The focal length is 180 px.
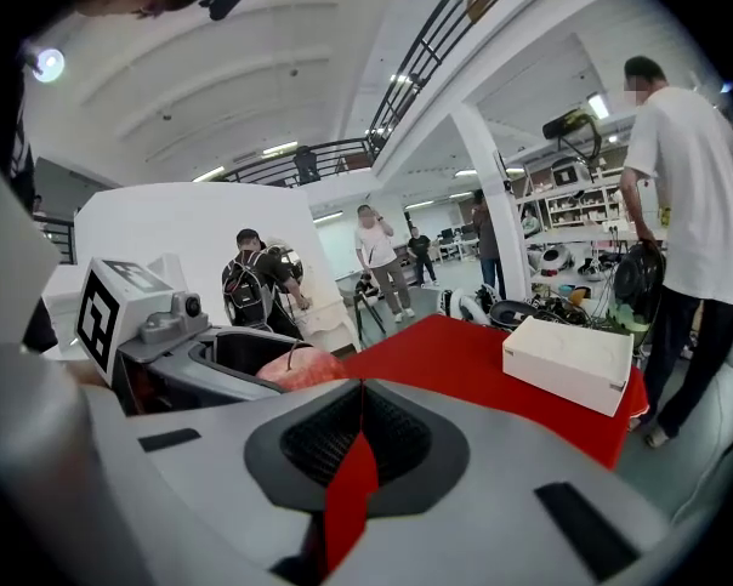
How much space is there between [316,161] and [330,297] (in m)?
3.331

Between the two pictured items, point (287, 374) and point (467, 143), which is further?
point (467, 143)

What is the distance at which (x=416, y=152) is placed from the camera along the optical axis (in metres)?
2.410

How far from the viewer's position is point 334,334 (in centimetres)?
203.4

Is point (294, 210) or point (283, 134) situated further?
point (283, 134)

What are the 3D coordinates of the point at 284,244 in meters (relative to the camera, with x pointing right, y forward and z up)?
(-0.912, 1.910, 0.542)

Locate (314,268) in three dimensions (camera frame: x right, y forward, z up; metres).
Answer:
(-0.589, 2.042, 0.278)

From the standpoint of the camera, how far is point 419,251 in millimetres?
4205

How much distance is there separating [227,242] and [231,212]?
0.328 meters

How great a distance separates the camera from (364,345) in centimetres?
232.4

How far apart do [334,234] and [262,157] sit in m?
4.065

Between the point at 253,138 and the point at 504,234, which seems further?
the point at 253,138

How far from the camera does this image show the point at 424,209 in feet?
17.496

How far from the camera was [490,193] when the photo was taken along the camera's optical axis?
158.4cm

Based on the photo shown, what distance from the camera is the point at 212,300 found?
1.537 m

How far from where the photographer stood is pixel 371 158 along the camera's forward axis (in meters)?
3.776

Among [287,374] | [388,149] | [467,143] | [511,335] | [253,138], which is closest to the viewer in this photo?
[287,374]

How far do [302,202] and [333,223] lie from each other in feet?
9.431

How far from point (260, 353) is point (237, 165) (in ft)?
24.976

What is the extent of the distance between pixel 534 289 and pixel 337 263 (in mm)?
4212

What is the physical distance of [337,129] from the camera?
4477 millimetres

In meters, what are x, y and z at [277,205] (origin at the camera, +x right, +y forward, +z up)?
(-1.017, 1.861, 0.999)

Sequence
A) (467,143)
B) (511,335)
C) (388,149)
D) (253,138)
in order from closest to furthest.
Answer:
(511,335)
(467,143)
(388,149)
(253,138)
